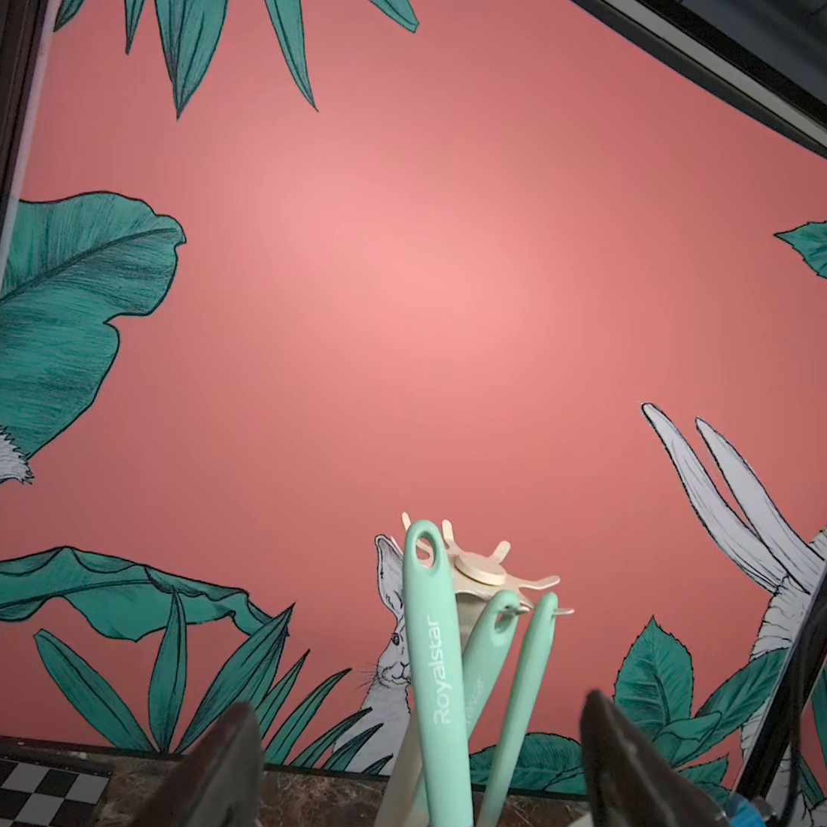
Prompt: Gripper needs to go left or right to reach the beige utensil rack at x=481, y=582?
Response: right

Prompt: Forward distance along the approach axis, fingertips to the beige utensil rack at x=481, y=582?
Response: about 13.1 cm

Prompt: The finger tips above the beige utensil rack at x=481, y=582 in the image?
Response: no

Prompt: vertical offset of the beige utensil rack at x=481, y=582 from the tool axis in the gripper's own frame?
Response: down by 8.4 cm

